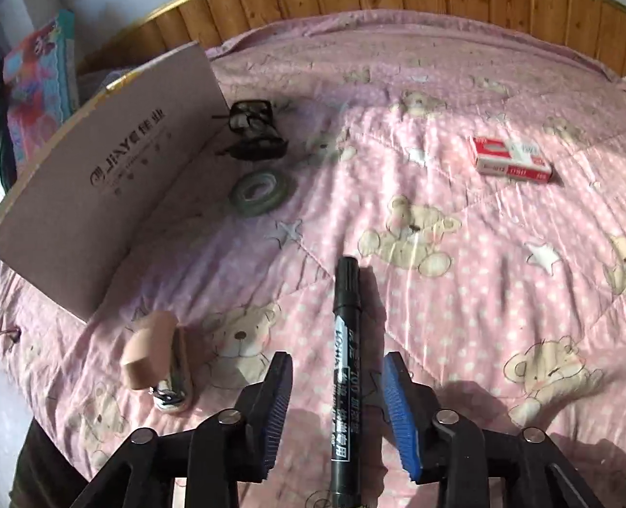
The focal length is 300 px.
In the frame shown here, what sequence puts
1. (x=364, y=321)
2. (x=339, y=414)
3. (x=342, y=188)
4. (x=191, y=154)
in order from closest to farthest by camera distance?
(x=339, y=414), (x=364, y=321), (x=342, y=188), (x=191, y=154)

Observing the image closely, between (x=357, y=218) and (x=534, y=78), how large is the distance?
16.57 inches

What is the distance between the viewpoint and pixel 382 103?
0.295m

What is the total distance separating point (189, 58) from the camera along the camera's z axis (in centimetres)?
26.4

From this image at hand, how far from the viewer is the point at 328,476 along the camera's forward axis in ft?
0.361

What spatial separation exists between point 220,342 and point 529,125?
353mm

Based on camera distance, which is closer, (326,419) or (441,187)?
(326,419)

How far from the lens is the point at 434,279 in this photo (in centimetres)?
16.1

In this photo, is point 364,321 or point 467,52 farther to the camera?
point 467,52

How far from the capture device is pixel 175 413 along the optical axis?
0.142 metres

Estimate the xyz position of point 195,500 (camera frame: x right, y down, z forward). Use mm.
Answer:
(-26, 50, 42)

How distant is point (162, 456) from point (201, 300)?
135 millimetres

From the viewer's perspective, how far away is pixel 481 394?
115mm

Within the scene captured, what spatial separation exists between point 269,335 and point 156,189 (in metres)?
0.203

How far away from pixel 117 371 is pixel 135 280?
0.078 meters

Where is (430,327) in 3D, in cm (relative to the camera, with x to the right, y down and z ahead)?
(6.2, 3.8, 14.5)

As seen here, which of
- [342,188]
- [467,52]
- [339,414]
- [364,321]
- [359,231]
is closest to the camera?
[339,414]

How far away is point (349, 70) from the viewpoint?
1.239ft

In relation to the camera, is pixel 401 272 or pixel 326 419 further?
pixel 401 272

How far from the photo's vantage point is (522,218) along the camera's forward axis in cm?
17.2

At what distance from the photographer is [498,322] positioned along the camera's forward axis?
135 millimetres

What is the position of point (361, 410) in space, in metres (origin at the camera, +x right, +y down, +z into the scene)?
(0.022, 0.072, 0.122)

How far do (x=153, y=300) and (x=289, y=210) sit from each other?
0.406 feet
